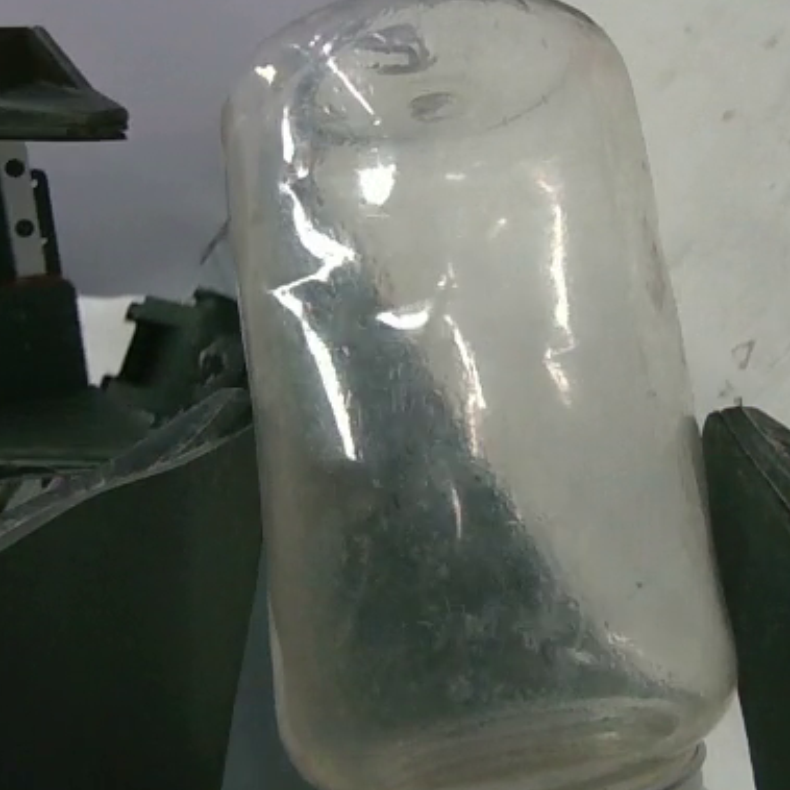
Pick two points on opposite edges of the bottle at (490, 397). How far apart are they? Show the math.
Actual size ≈ 5.9 cm
Edge pixels: (254, 421), (686, 378)
Size in pixels = √((686 − 254)² + (421 − 378)²) = 434 px
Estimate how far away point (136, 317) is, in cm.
54.1
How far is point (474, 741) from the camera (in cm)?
10.5
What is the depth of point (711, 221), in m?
0.48
